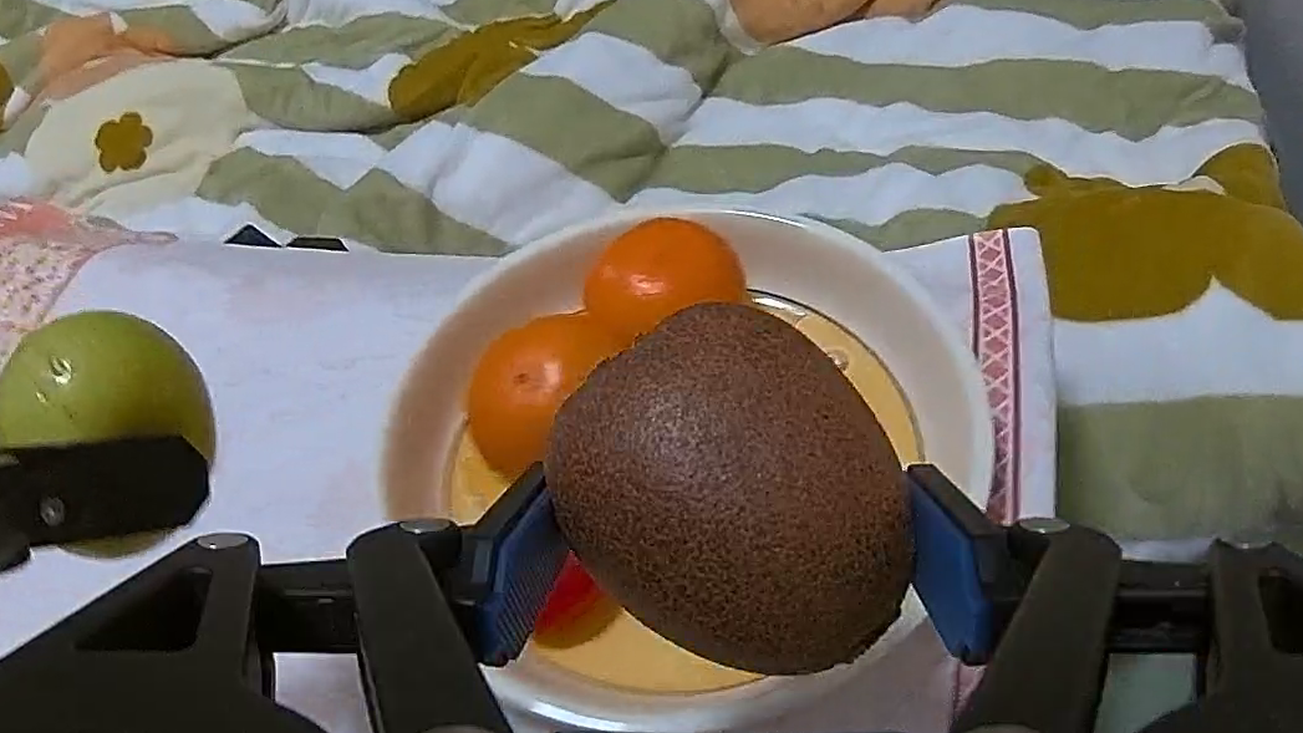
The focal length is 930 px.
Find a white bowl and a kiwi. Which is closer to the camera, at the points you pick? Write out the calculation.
White bowl: pixel (800, 263), depth ≈ 34.4 cm
Kiwi: pixel (724, 482), depth ≈ 11.8 cm
Compare the depths: 11.8 < 34.4
Answer: kiwi
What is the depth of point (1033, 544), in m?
0.098
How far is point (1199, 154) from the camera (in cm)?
63.0
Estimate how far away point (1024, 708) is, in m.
0.062
